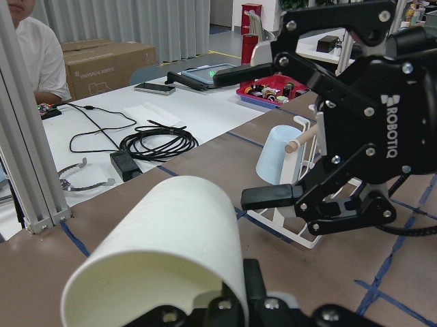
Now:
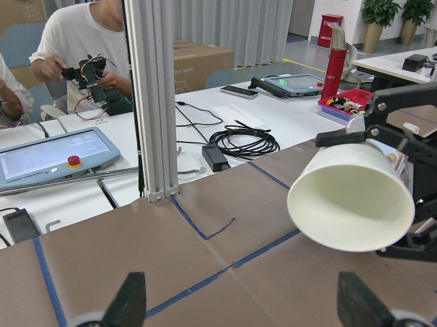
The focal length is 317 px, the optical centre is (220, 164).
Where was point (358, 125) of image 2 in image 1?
moved
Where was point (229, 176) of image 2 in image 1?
[135, 185]
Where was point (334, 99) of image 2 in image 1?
[252, 87]
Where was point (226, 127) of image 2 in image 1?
[137, 129]
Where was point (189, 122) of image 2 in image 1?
[97, 128]
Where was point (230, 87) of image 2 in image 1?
[145, 84]
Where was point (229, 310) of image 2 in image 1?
out of view
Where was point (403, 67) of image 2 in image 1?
[317, 49]
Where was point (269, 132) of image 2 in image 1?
[185, 129]
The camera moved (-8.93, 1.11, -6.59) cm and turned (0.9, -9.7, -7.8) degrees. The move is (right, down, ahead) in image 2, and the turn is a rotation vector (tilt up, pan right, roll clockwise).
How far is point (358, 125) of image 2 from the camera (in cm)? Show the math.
Same point in image 1: it moved, so can't triangulate
Depth ≈ 25.1 cm
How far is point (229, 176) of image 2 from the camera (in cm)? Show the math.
Same point in image 1: (135, 185)
Lens distortion: small
Corrected for the turn = (135, 185) rotated by (-0.9, 9.7, 7.8) degrees = (188, 181)
Disparity in x = 188 − 229 = -41 px
Pixels from centre = 188 − 220 = -32 px
Depth = (focal length × move right − pixels from centre × move ahead) ÷ disparity = (317 × (-8.93) − (-32) × (-6.59)) ÷ (-41) = (-2830.81 − 210.88) ÷ (-41) = -3041.69 ÷ (-41) = 74.2 cm
